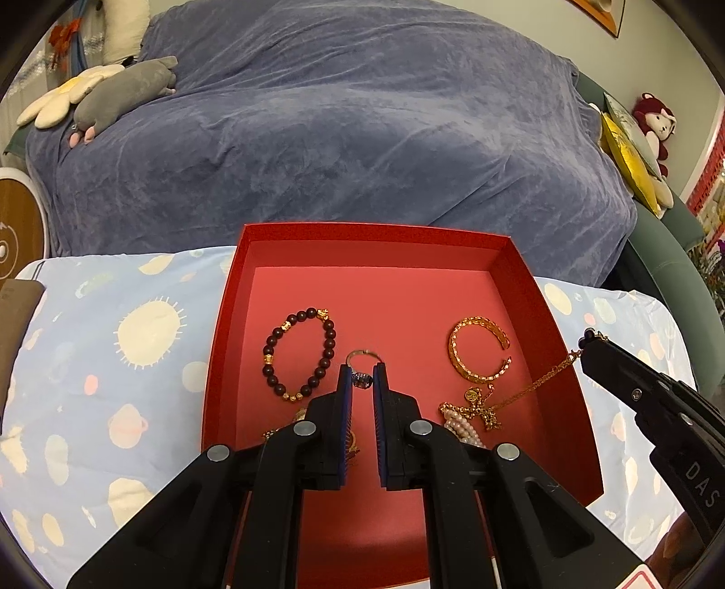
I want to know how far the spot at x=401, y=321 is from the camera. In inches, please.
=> About 8.9 in
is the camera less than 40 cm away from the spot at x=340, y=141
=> No
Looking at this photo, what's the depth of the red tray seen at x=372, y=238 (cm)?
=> About 22.9 cm
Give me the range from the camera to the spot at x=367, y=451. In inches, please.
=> About 6.5 in
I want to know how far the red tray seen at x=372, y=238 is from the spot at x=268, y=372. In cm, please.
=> About 13.3 cm
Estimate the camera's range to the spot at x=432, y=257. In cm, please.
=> About 25.1 cm
